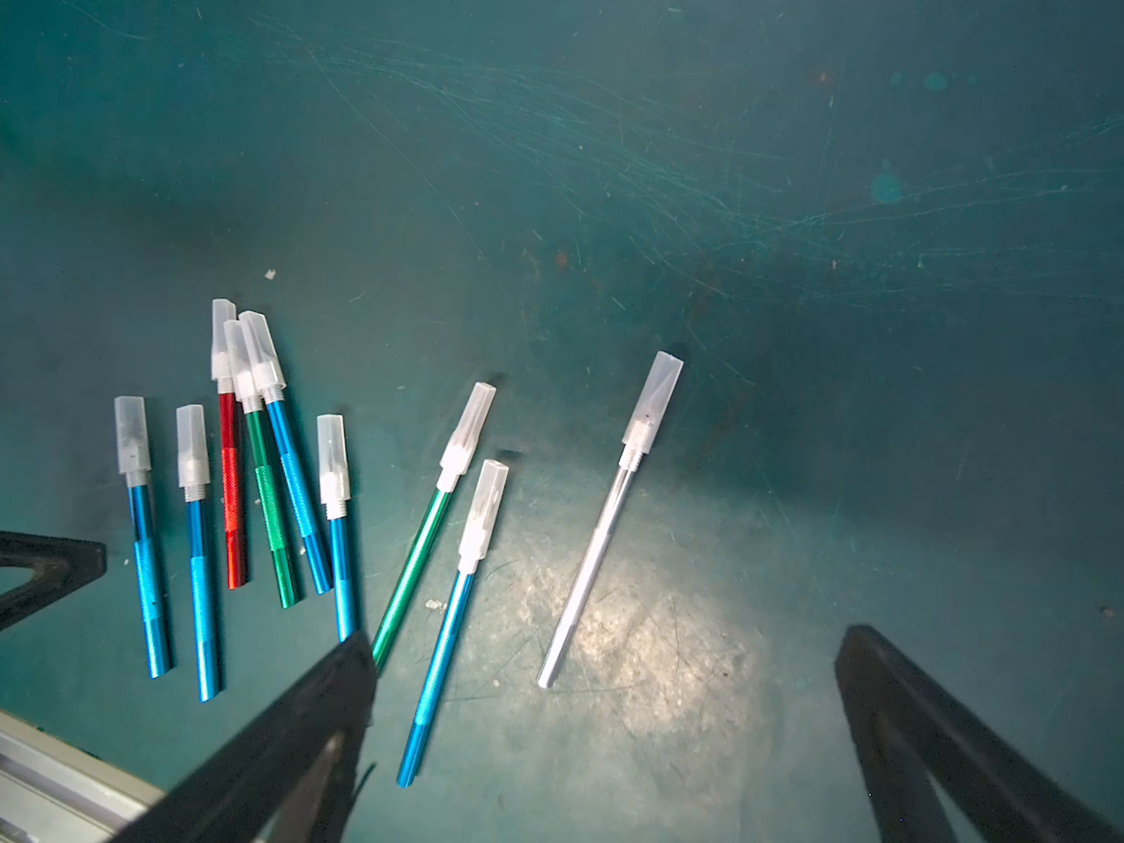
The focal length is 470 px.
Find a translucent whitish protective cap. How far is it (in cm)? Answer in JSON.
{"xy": [458, 454], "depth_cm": 22.2}
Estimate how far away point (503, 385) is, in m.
0.226
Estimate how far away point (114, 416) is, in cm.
27.4
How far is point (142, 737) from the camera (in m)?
0.252
